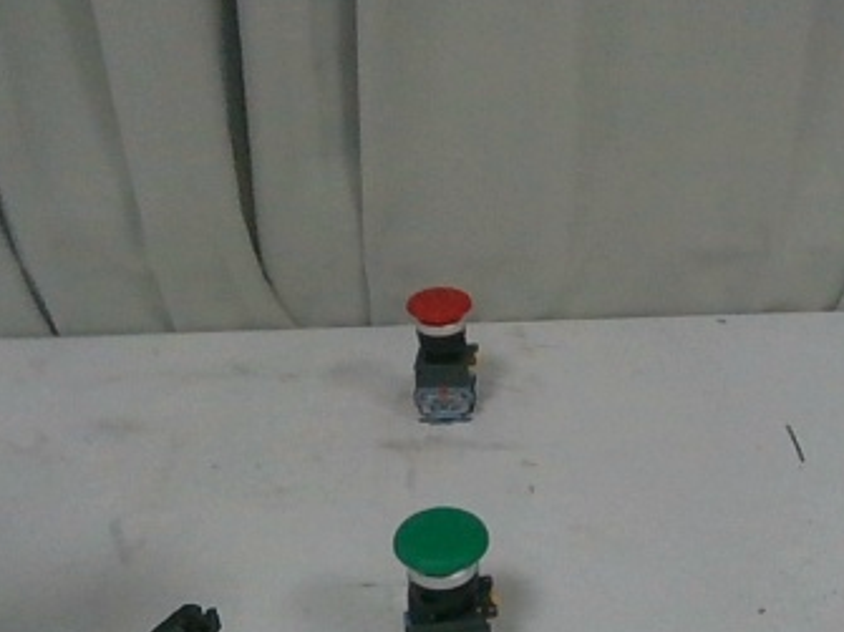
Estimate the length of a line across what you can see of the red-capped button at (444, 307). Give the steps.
True span ≈ 3.8 cm
Edge pixels: (406, 307), (469, 307)
Apparent span = 469 − 406 = 63 px
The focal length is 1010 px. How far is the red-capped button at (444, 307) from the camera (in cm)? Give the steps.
Depth = focal length × true span ÷ apparent span = 1010 × 3.8 ÷ 63 = 60.9 cm
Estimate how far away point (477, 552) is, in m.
0.399
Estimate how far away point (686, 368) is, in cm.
66.7
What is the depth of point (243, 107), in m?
0.632
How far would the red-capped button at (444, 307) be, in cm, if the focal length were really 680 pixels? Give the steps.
Depth = focal length × true span ÷ apparent span = 680 × 3.8 ÷ 63 = 41.0 cm
